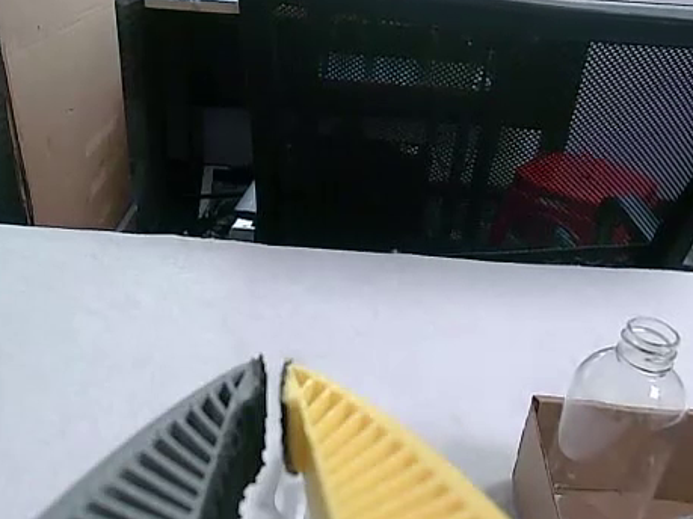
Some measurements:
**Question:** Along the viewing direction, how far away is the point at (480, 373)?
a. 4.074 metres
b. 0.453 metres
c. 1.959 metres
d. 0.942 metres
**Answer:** b

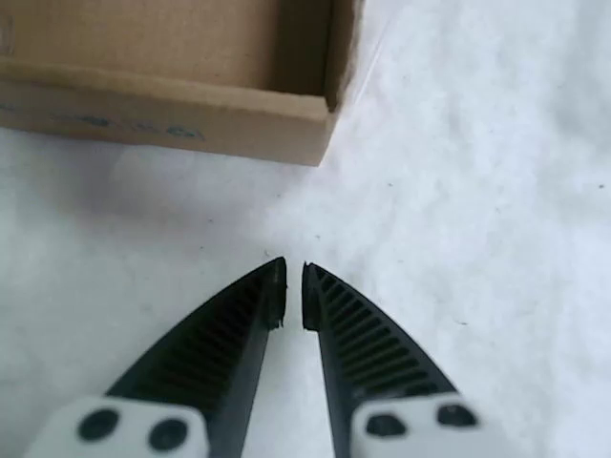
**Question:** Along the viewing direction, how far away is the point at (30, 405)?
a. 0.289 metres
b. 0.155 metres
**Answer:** b

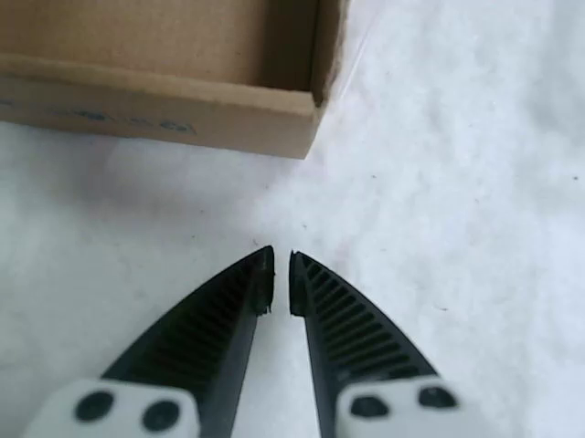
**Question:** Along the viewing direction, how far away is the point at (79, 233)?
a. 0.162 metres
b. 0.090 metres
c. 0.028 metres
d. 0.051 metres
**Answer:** a

